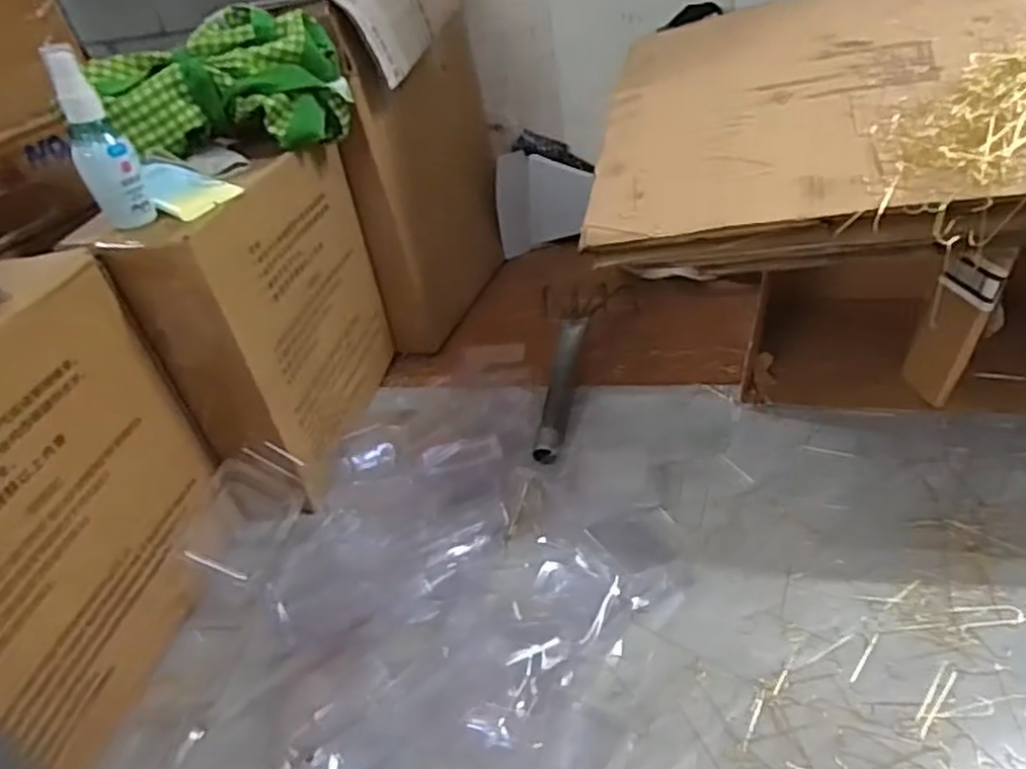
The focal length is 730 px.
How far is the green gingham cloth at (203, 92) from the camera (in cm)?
63.2
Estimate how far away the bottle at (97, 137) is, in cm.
50.3
